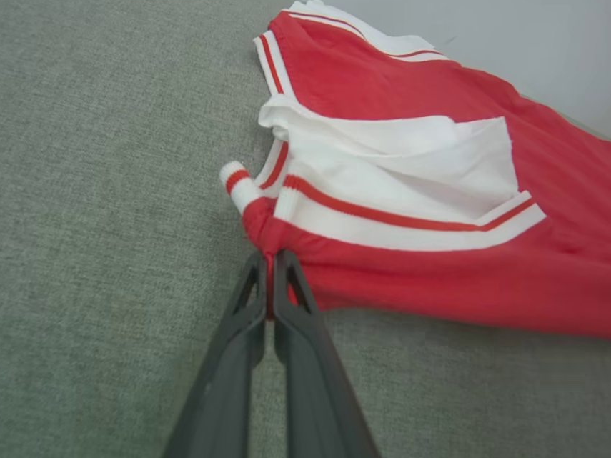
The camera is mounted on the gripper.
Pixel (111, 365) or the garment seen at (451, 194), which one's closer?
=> pixel (111, 365)
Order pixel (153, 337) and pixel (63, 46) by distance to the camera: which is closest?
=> pixel (153, 337)
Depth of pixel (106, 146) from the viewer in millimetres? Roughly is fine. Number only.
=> 130
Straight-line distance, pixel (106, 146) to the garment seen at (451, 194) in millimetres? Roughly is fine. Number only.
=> 148
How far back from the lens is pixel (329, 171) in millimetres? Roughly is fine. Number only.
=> 144
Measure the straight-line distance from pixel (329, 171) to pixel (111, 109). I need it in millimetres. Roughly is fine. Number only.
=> 97
